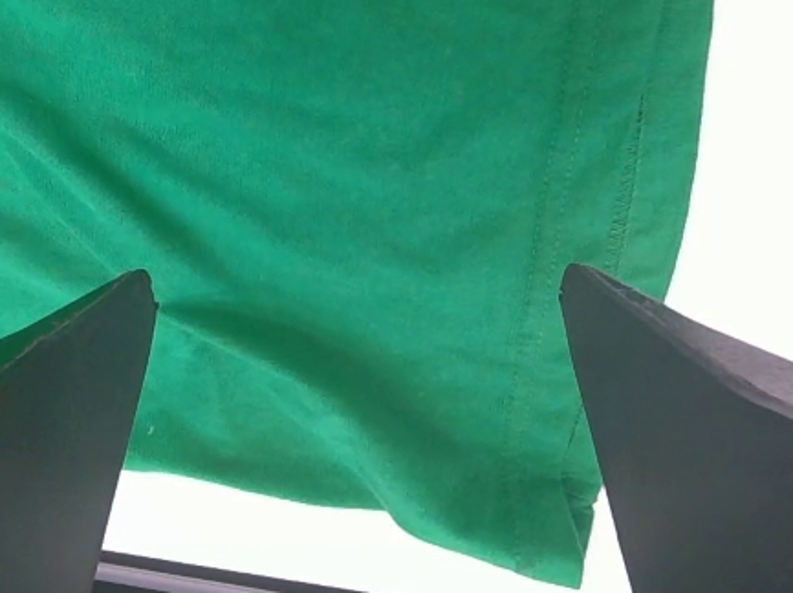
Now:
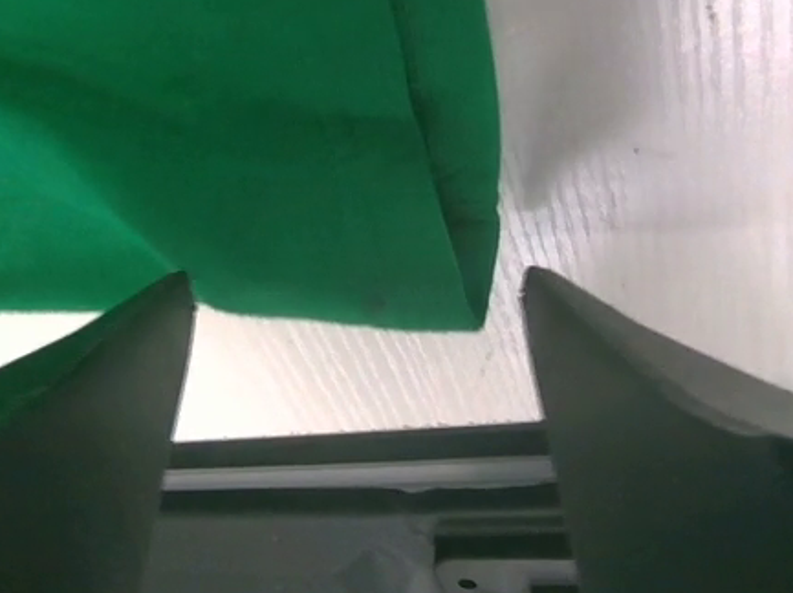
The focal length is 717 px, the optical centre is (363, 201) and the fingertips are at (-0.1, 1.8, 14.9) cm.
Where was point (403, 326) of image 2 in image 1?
[534, 577]
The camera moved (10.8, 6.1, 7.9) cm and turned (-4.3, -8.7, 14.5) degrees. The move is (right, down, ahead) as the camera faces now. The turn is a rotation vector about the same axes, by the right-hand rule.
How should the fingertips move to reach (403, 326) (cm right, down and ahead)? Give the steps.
Match in image 1: (534, 577)
Lens distortion: small
Without the rotation = (534, 577) rotated by (4.3, 8.7, -14.5) degrees = (731, 462)
Parallax in x = 731 - 403 = 328 px
Pixels from centre = 731 - 363 = 368 px
Depth = (focal length * move right - pixels from centre * move ahead) / parallax = (717 * 10.8 - 368 * 7.9) / 328 = (7743.6 - 2907.2) / 328 = 4836.4 / 328 = 14.7 cm
Right of the camera = (x - centre x) * depth / focal length = (403 - 363) * 14.7 / 717 = 0.8 cm
Down from the camera = (y - centre y) * depth / focal length = (326 - 201) * 14.7 / 717 = 2.6 cm
Offset = (right, down, depth) - fingertips = (0.8, 2.6, 14.7) - (-0.1, 1.8, 14.9) = (0.9, 0.8, -0.2) cm
Between the fingers? yes
